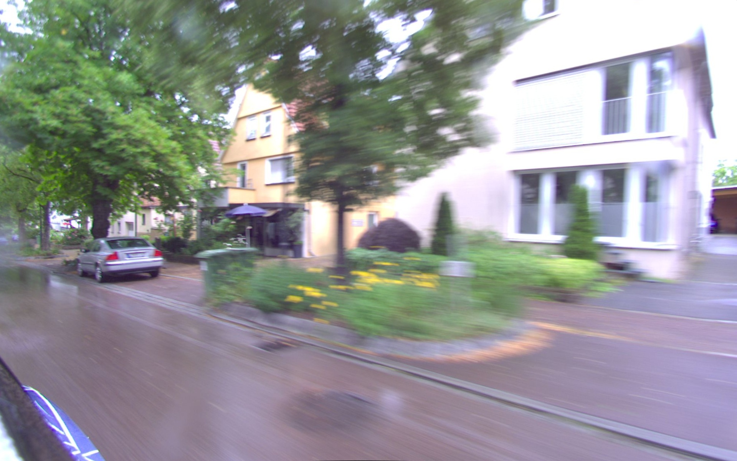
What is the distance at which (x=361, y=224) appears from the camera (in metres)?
21.0

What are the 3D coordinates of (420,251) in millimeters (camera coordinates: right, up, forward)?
(1659, -611, 10957)

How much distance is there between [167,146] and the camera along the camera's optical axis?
44.6 feet

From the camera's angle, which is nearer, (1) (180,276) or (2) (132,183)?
(1) (180,276)

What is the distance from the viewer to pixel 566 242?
10.0 metres

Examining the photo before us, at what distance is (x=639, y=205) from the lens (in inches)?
393

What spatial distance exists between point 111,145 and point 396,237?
10274 millimetres

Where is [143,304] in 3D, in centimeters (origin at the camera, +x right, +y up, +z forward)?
(-674, -224, 1177)

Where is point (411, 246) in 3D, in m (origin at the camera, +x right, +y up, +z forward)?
(1.40, -0.48, 11.02)

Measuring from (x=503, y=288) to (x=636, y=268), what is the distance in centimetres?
696

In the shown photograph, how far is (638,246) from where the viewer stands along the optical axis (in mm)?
9840

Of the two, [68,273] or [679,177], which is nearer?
[679,177]

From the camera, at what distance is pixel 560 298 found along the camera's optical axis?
7.16 meters

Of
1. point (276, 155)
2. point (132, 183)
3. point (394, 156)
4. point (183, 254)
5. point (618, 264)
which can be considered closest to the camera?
point (394, 156)

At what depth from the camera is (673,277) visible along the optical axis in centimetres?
953

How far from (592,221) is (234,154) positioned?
18.9 meters

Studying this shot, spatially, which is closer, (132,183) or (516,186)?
(516,186)

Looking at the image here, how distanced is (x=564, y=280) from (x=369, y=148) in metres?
4.61

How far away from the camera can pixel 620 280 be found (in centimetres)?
873

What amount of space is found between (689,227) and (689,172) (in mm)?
1631

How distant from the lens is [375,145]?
578 cm

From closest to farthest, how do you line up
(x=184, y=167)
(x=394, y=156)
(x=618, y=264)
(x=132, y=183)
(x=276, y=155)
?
(x=394, y=156) < (x=618, y=264) < (x=184, y=167) < (x=276, y=155) < (x=132, y=183)

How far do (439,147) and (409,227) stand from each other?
9.37ft
